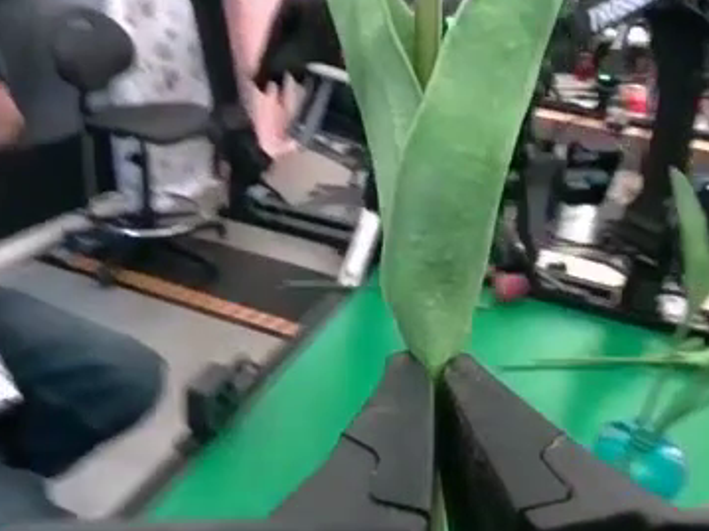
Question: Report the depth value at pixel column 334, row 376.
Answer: 67.6 centimeters

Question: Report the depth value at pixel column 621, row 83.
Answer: 204.1 centimeters

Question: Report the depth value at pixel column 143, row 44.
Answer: 294.4 centimeters

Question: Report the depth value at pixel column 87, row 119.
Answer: 247.0 centimeters

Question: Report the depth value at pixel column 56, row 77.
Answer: 251.6 centimeters

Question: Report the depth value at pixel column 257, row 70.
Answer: 302.2 centimeters

